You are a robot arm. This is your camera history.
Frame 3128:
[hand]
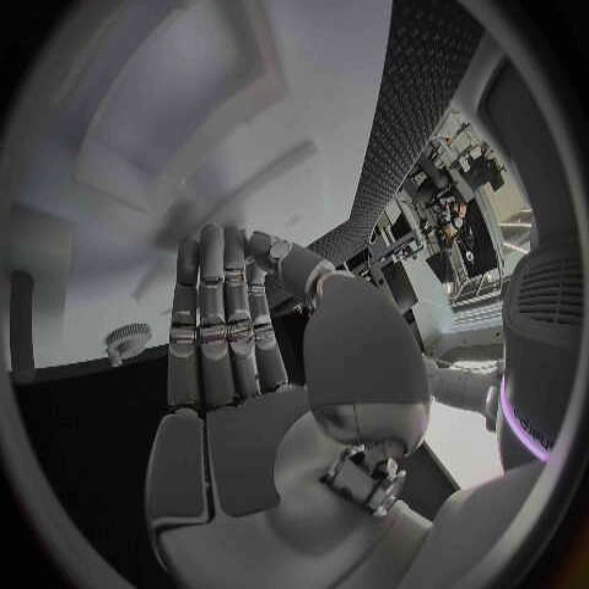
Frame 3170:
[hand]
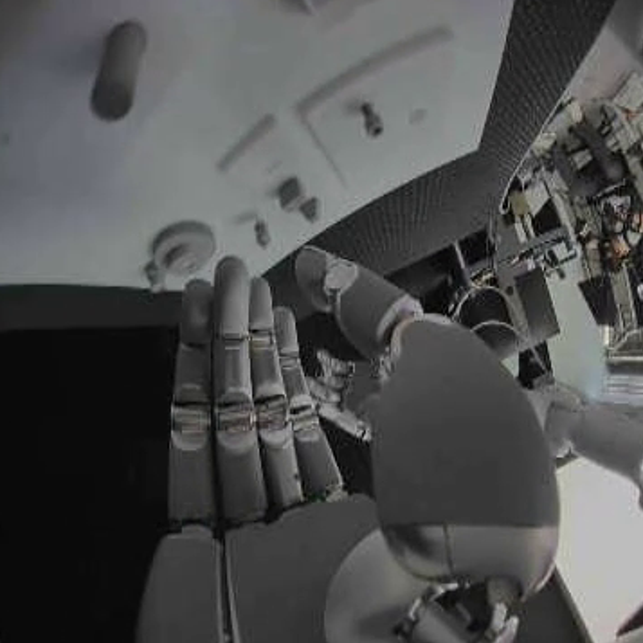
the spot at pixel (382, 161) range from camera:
0.218 m
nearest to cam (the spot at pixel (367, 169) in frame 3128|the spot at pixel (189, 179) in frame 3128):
the spot at pixel (189, 179) in frame 3128
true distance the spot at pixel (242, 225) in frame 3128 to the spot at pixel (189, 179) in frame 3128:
0.052 m
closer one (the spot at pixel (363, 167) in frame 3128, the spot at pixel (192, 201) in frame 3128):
the spot at pixel (192, 201) in frame 3128
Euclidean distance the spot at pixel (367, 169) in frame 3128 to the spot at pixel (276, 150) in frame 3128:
0.121 m
